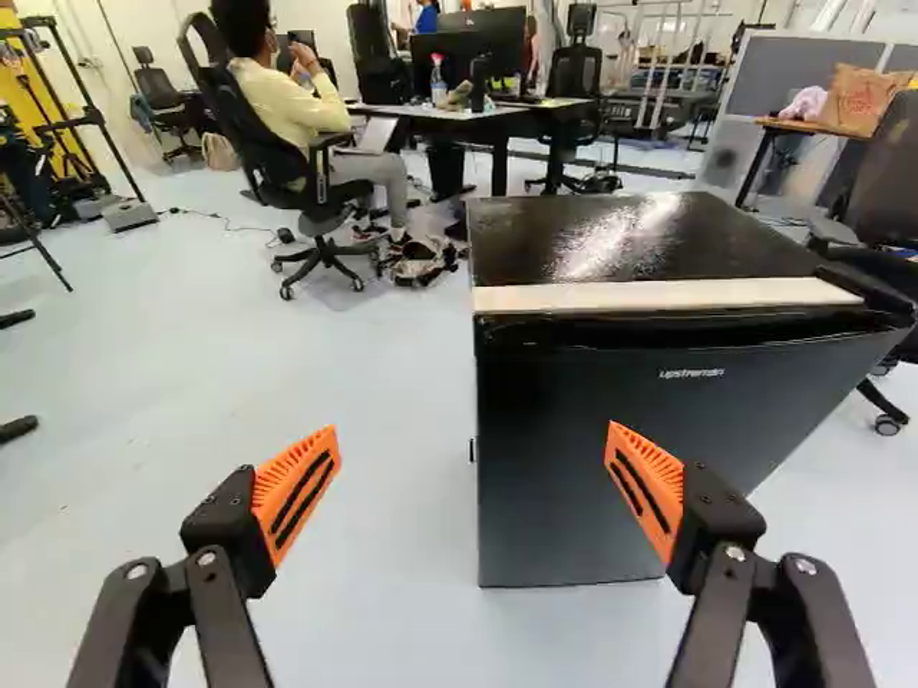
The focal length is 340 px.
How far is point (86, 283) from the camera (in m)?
2.133
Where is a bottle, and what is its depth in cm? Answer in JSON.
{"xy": [438, 86], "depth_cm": 181.9}
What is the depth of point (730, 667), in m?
0.077
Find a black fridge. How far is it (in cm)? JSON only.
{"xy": [661, 314], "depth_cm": 34.7}
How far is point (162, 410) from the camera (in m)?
1.303
